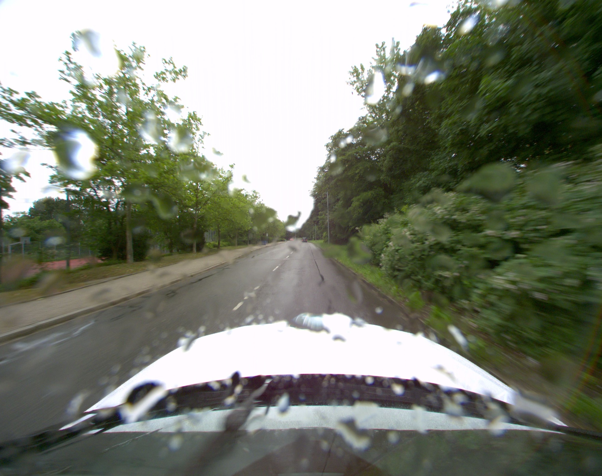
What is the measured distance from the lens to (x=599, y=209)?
8.71ft

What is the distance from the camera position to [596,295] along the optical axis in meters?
2.15

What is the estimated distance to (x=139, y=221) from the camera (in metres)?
13.3

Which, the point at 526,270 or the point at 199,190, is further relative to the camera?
the point at 199,190

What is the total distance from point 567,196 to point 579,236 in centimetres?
100

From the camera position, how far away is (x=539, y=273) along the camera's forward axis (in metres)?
2.69

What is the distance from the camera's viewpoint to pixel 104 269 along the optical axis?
11.2m

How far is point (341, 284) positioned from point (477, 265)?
4209 millimetres

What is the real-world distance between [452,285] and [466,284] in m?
0.53

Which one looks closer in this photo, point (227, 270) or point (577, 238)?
point (577, 238)

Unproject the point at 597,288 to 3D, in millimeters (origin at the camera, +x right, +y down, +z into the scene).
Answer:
(2693, 473, 2072)

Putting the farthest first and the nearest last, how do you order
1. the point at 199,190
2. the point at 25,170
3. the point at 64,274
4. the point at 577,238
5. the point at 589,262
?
the point at 199,190 → the point at 25,170 → the point at 64,274 → the point at 577,238 → the point at 589,262

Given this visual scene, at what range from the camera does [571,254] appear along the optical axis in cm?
269

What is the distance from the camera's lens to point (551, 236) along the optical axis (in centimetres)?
318

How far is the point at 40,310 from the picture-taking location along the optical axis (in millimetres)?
5033

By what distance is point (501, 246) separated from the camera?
3.61 metres

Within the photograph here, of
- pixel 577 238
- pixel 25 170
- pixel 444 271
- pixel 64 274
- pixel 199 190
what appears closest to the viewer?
pixel 577 238

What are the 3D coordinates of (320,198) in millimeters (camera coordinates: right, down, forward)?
(2572, -6200, 37319)

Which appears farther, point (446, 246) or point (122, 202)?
point (122, 202)

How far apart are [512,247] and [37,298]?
428 inches

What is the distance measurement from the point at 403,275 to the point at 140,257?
16.7 m

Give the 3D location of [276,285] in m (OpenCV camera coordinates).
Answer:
(-0.92, 1.54, 7.21)

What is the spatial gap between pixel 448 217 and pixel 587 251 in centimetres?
198
